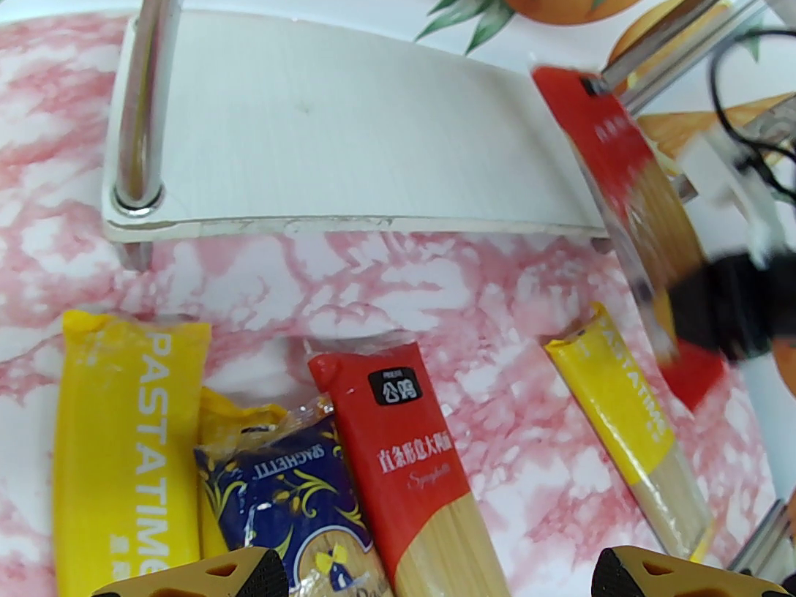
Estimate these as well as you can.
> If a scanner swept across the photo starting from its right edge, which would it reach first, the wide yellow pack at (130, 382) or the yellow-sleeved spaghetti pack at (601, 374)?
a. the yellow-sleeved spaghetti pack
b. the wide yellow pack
a.
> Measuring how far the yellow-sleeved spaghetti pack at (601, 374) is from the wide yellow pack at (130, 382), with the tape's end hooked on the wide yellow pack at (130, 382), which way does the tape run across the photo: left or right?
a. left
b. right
b.
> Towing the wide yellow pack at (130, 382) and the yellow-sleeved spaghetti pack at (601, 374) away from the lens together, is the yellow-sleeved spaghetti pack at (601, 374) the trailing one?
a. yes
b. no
b.
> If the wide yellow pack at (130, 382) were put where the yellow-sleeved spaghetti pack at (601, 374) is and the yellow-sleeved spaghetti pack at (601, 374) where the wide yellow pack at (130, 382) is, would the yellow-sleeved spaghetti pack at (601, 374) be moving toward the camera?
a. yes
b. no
a.
